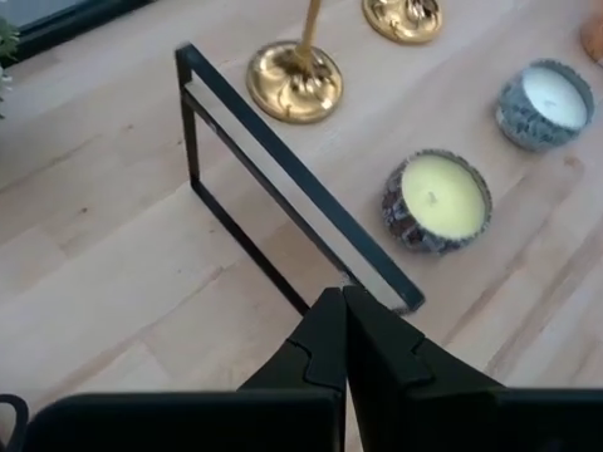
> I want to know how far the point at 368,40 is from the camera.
Approximately 0.314 m
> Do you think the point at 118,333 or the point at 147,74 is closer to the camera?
The point at 118,333
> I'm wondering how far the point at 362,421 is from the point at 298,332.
Approximately 0.025 m
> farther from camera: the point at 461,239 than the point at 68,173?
No
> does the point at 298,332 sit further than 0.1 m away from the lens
No
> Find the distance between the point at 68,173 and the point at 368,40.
Approximately 0.298 m
